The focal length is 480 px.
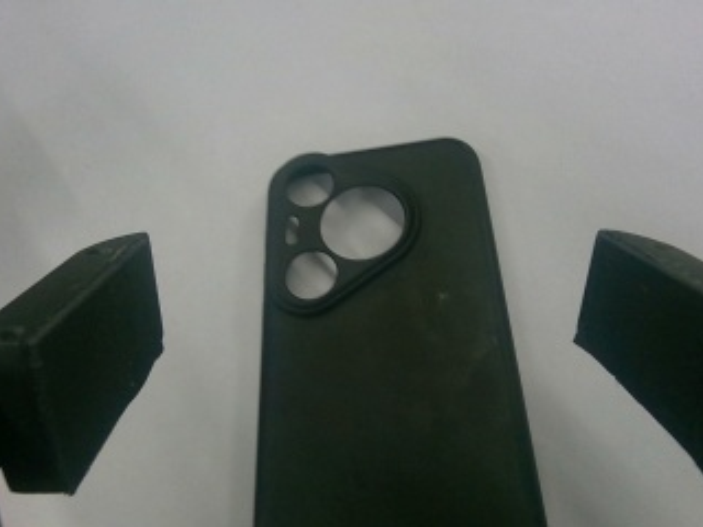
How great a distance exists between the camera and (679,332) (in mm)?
76

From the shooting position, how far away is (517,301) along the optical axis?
6.01 inches

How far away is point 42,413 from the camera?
0.060 meters

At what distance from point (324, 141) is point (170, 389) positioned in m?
0.111

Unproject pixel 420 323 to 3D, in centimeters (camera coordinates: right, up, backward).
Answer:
(2.1, -1.8, -14.5)

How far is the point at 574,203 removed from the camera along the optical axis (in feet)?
0.540

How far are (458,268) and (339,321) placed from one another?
41 mm

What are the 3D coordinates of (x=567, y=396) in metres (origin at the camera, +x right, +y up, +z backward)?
(0.062, -0.038, -0.138)

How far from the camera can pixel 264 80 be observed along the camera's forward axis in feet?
0.715

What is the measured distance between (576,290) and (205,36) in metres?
0.211

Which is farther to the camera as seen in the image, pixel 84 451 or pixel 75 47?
pixel 75 47

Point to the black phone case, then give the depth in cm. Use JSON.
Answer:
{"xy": [387, 354], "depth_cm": 14.3}

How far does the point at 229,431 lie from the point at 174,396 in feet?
0.080

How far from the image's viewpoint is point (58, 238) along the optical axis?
0.199 m

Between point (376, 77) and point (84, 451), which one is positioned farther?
point (376, 77)

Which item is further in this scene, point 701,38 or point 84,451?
point 701,38

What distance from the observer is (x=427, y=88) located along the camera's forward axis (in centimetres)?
19.8

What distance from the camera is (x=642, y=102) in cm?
17.7
